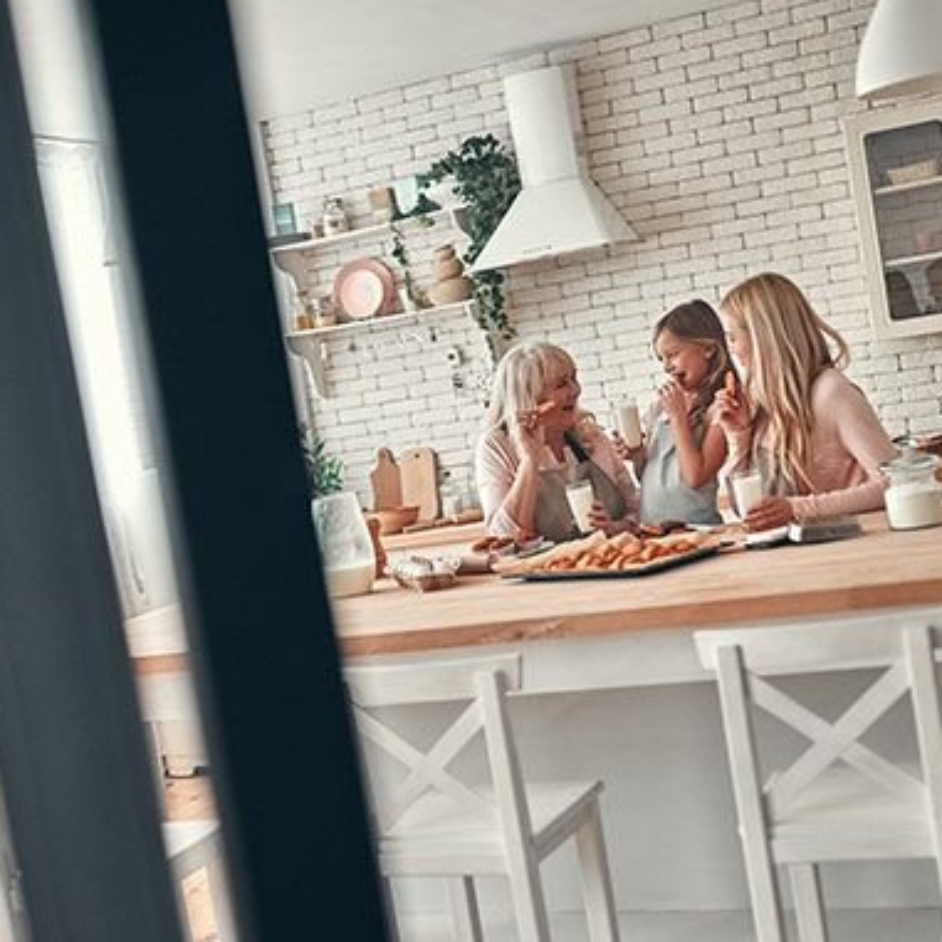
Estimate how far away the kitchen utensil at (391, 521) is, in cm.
526.6
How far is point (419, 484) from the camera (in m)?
5.848
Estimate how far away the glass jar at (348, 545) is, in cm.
259.4
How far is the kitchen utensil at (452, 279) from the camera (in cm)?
583.2
